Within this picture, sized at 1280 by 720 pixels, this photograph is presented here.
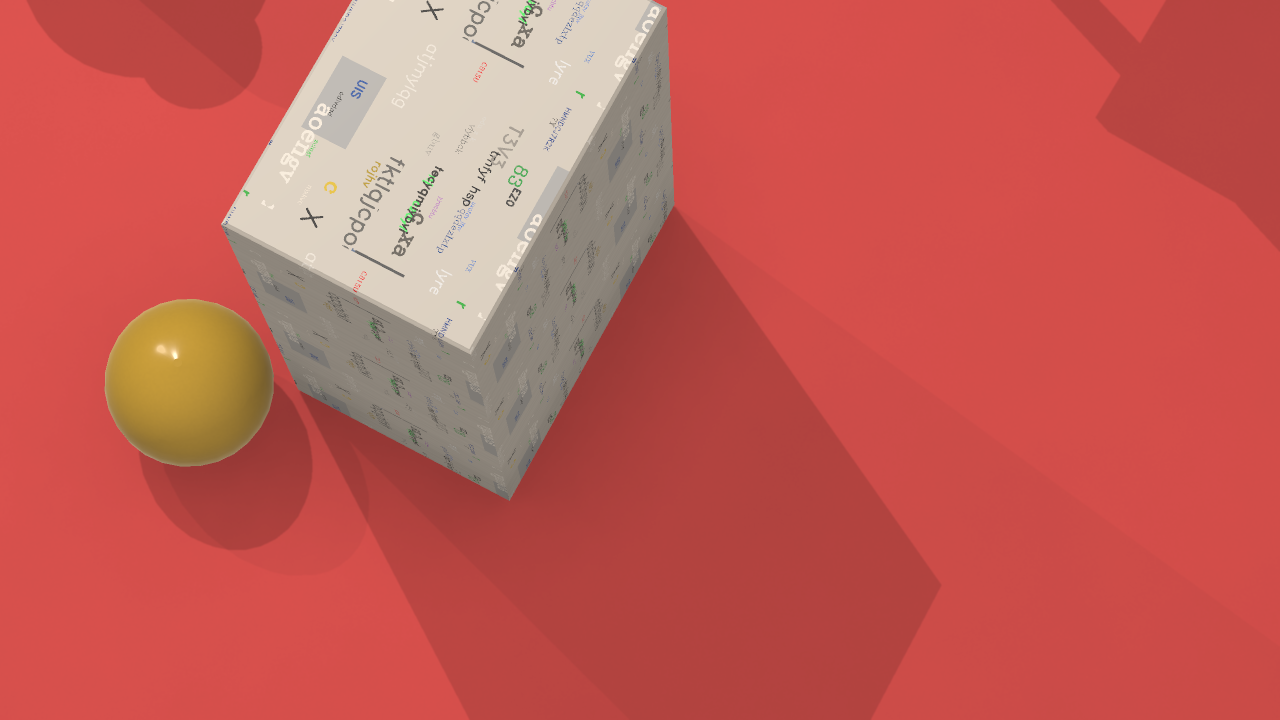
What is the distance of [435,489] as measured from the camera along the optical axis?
3.154ft

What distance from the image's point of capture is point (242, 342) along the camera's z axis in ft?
3.070

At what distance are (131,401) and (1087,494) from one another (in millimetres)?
245

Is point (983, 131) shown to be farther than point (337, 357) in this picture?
Yes

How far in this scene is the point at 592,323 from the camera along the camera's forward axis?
37.22 inches

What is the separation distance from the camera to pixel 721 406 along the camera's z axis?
3.166ft

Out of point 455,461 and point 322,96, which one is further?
point 455,461

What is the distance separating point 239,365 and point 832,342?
0.155 meters

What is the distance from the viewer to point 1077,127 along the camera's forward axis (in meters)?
0.981

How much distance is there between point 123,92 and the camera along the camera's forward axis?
3.244ft

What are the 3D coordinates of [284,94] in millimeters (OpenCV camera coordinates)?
(-94, -71, 988)

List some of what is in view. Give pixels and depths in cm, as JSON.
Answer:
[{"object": "box", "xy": [460, 215], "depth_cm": 81.5}]

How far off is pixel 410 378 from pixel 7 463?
0.147 meters

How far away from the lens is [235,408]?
93.2 centimetres

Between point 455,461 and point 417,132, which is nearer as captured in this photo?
point 417,132

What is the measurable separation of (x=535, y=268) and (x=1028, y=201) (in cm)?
19.4

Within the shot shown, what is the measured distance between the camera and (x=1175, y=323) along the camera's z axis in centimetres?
96.8

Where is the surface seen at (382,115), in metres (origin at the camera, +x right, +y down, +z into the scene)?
(-0.057, -0.054, 0.821)
